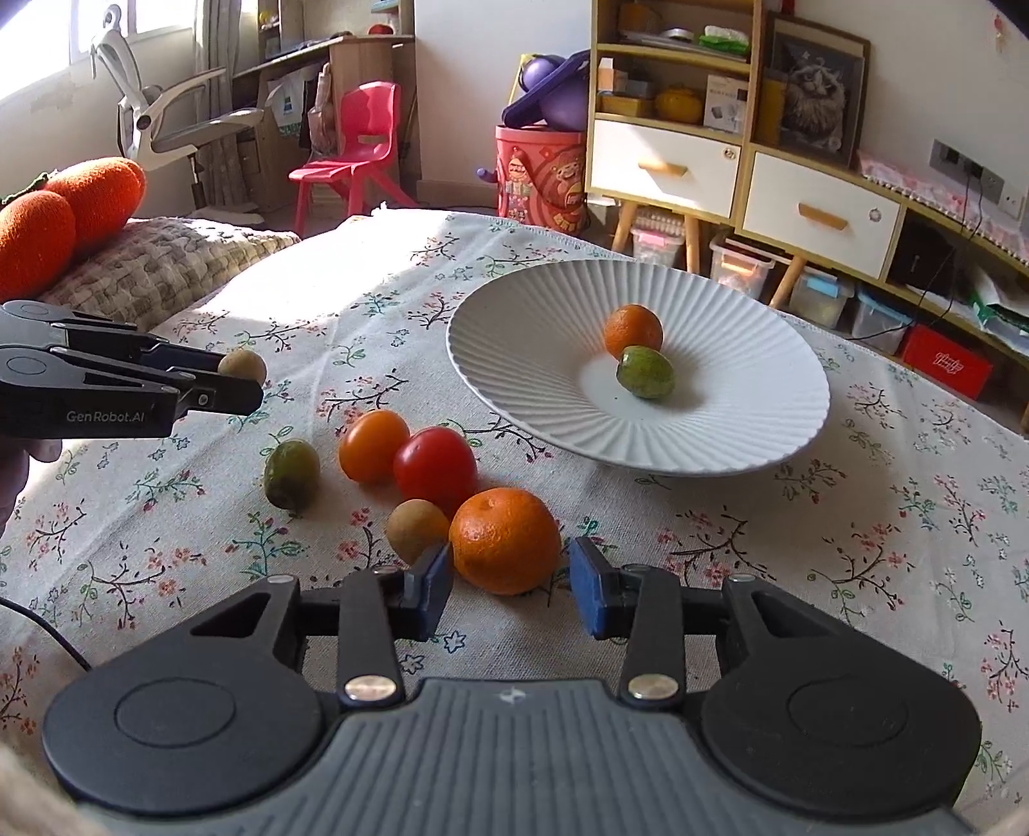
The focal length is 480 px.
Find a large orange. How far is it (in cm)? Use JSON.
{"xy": [505, 541], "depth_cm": 14.1}
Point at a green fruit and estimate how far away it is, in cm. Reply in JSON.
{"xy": [291, 473], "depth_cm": 20.1}
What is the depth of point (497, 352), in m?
0.257
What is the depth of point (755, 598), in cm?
7.9
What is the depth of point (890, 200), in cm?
70.9
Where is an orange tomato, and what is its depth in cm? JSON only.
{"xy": [373, 445], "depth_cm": 21.3}
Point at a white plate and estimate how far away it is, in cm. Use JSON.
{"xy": [759, 412], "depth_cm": 22.6}
